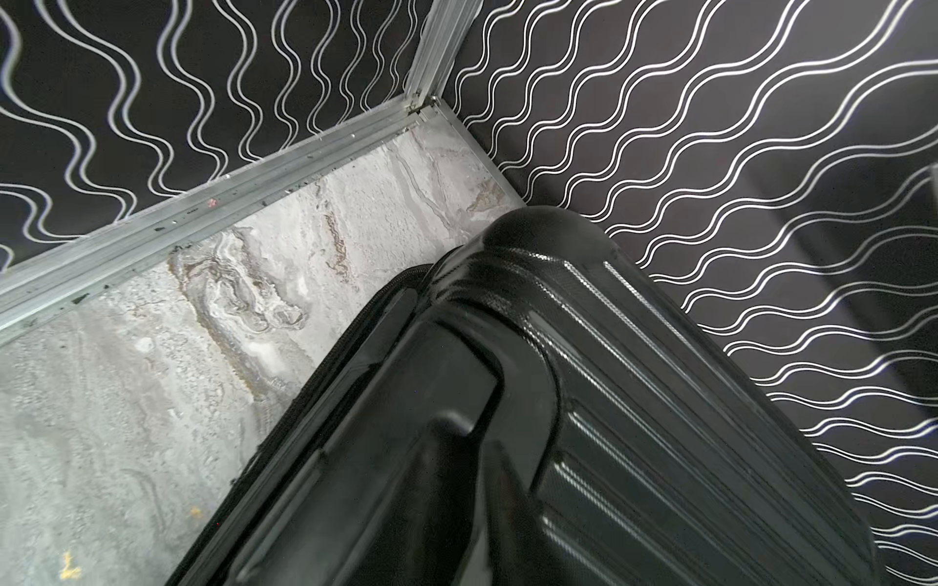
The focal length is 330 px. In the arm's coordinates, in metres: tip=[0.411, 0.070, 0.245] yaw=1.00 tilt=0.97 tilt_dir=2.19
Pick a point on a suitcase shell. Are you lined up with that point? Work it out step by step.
Suitcase shell: at (635, 405)
Where the gripper would land if lowered straight down: (464, 466)
Offset right in the picture ≈ 0.096 m
Offset up in the picture ≈ 0.019 m
Picture right, in the arm's axes = (cos(yaw), sin(yaw)) = (cos(1.00), sin(1.00)) = (0.540, 0.841)
Picture up, in the arm's axes = (-sin(yaw), cos(yaw)) = (-0.841, 0.540)
Move = offset right × picture right + offset up × picture up = 0.096 × (0.540, 0.841) + 0.019 × (-0.841, 0.540) = (0.036, 0.091) m
New position = tip + move = (0.411, 0.070) + (0.036, 0.091) = (0.447, 0.161) m
Distance to move = √(0.036² + 0.091²) = 0.098 m
Lined up (within 0.02 m)? 0.098 ≥ 0.02, so no
